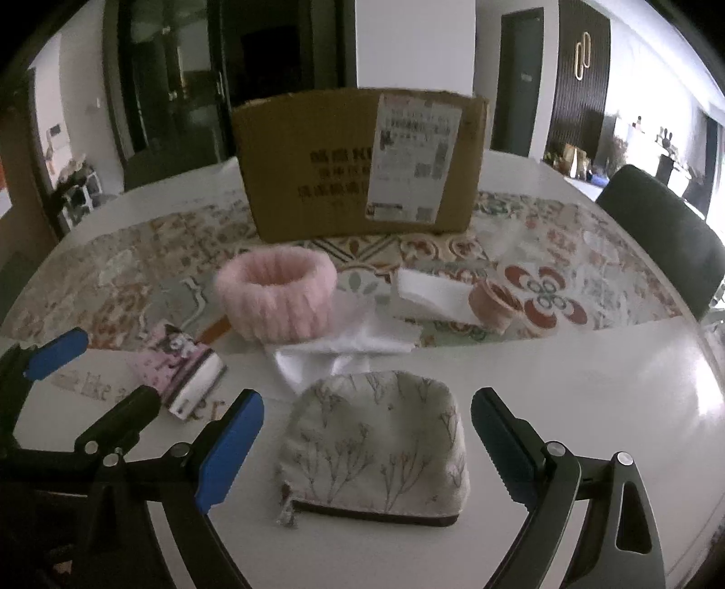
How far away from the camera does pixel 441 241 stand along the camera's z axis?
0.927 feet

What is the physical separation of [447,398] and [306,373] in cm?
9.0

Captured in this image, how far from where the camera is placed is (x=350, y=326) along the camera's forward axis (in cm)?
19.4

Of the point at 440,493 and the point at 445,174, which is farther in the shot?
the point at 445,174

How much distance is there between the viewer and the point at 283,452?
13.4cm

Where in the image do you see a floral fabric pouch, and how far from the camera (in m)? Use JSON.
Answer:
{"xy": [375, 448], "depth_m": 0.134}

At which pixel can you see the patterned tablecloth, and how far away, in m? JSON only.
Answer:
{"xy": [589, 253], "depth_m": 0.282}

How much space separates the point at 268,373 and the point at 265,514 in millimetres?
95

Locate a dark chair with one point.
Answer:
[666,236]

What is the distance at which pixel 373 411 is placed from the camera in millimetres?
142

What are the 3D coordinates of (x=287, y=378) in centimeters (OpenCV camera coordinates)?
(-5.0, 4.1, 16.6)

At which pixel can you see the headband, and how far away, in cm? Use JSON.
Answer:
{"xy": [276, 295], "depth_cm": 16.2}

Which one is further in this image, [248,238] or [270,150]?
[248,238]

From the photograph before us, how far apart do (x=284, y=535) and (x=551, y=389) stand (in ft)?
0.638

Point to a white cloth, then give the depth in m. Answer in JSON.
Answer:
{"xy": [349, 349], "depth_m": 0.178}

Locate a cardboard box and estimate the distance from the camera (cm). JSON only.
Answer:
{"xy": [357, 163], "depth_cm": 22.7}

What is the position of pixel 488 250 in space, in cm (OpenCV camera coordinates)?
(13.0, -6.6, 27.5)

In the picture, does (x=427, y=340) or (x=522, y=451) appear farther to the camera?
(x=427, y=340)

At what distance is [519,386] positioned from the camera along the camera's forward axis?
16.8cm

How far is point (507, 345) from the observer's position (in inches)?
7.55

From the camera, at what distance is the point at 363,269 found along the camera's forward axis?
0.827 ft

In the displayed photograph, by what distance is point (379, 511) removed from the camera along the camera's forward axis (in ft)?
0.379

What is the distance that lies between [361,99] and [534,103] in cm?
300.7
